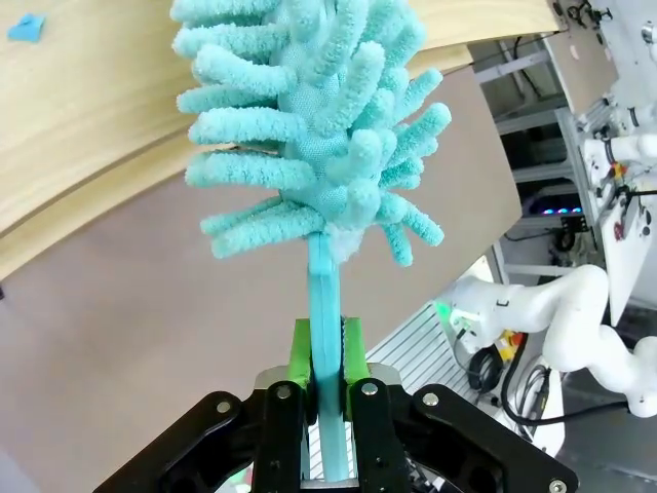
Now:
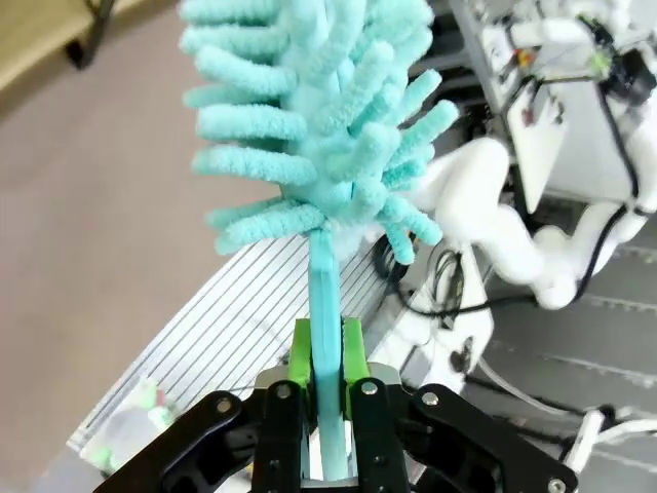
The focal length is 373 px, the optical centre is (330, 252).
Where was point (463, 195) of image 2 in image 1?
[570, 324]
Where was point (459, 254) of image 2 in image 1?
[549, 369]
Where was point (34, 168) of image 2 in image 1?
[179, 251]
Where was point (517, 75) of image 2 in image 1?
[612, 186]
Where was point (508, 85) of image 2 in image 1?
[604, 198]
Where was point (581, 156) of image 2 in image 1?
out of view
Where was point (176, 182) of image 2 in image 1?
hidden
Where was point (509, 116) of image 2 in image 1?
[603, 230]
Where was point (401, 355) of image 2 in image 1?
hidden
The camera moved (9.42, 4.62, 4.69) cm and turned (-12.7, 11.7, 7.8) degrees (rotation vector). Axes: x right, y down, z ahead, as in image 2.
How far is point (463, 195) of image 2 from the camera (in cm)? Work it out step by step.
Same point in image 1: (570, 324)
Lens distortion: too large to triangulate
Depth ≈ 69.8 cm
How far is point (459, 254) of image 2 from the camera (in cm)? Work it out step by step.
Same point in image 1: (549, 369)
Lens distortion: too large to triangulate
Depth ≈ 119.0 cm
